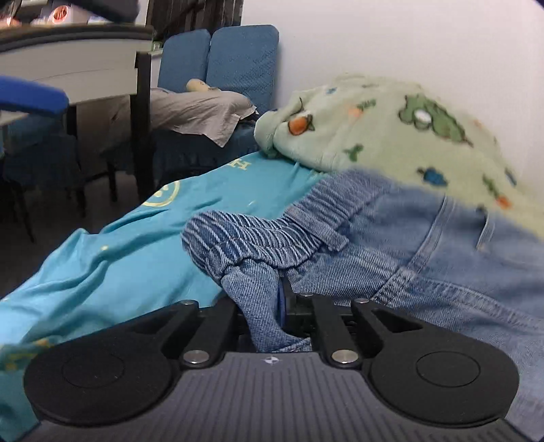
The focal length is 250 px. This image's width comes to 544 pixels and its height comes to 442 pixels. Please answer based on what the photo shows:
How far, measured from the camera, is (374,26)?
0.765 meters

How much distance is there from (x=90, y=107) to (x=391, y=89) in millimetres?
1199

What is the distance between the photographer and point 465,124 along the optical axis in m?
0.460

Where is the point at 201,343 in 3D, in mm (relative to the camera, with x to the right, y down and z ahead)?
(-20, 34, 64)

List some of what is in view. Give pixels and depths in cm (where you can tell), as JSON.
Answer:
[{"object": "blanket", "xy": [391, 136], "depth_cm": 43.9}, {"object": "jeans", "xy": [425, 245]}]

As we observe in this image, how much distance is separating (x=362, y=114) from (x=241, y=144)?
0.463 metres

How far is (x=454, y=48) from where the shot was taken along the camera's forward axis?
654 mm

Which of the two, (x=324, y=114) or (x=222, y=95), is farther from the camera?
(x=222, y=95)

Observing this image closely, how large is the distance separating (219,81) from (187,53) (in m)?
0.266

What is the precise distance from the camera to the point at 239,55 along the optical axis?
96.0 centimetres

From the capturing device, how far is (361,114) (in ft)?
1.591

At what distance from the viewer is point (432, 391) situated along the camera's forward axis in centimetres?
3.9

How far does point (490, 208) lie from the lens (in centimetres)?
32.1

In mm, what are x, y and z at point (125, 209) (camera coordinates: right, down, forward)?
(-727, -60, 1107)

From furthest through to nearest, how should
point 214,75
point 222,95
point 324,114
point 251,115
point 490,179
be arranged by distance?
point 214,75, point 251,115, point 222,95, point 324,114, point 490,179

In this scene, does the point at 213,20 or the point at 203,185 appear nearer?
the point at 203,185

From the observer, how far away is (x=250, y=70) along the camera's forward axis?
3.195 ft

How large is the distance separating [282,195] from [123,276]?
255 mm
